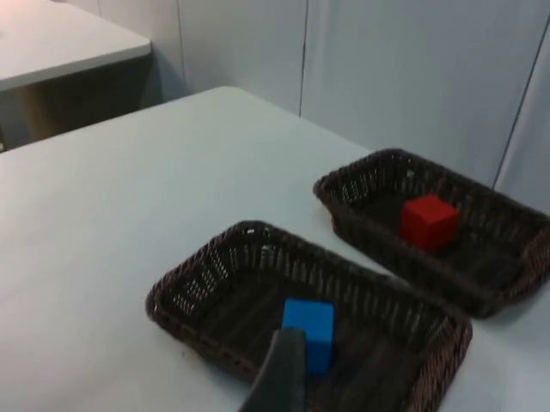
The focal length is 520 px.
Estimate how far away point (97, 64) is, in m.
1.241
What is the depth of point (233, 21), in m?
1.056
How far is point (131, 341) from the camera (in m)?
0.563
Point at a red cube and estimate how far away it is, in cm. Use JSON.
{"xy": [428, 219], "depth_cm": 64.1}
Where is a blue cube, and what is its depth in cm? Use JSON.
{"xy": [312, 317], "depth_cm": 51.2}
